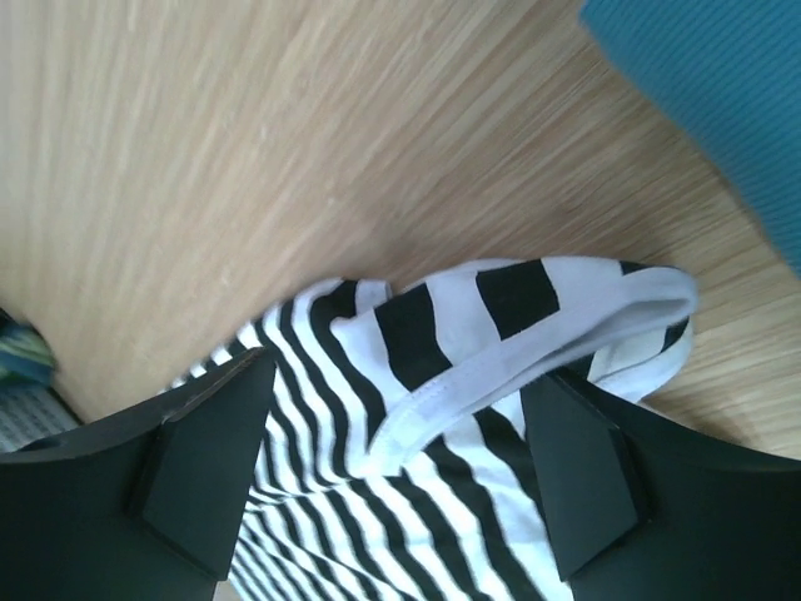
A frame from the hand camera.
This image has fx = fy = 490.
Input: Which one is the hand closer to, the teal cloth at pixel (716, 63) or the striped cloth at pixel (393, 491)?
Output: The teal cloth.
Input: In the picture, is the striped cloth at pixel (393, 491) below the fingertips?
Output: Yes.
